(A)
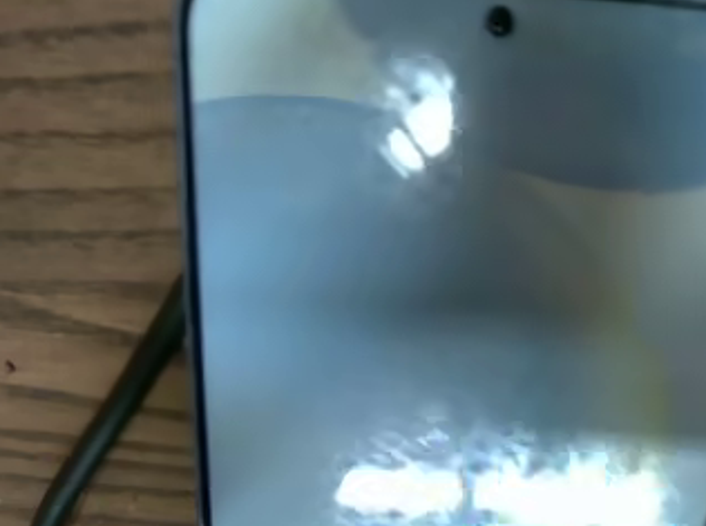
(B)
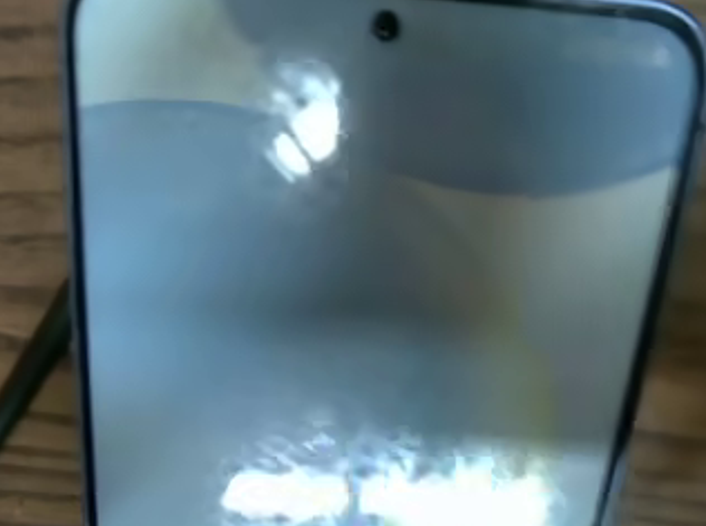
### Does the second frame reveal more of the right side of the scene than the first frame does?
yes

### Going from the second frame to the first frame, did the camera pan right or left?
left

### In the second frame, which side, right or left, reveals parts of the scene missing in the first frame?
right

